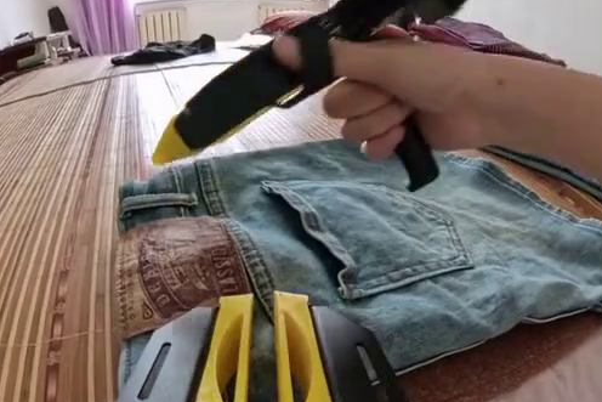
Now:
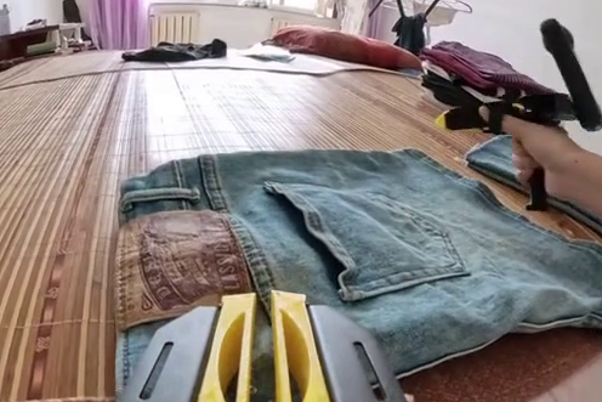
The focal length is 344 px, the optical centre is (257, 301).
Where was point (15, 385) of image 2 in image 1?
[31, 399]
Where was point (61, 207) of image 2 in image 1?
[62, 222]
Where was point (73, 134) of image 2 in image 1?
[69, 147]
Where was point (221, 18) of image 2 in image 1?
[208, 11]
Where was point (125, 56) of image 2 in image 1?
[114, 61]
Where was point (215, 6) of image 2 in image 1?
[200, 0]
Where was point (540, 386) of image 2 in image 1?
[542, 363]
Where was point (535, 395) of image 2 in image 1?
[537, 372]
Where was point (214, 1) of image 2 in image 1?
out of view
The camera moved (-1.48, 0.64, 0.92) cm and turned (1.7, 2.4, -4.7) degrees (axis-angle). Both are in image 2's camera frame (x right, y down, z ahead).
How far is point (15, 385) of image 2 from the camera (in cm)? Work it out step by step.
In image 1: (31, 399)
Lens distortion: too large to triangulate
Estimated depth ≈ 19.1 cm
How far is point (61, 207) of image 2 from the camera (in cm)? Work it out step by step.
In image 1: (62, 222)
Lens distortion: too large to triangulate
Estimated depth ≈ 34.2 cm
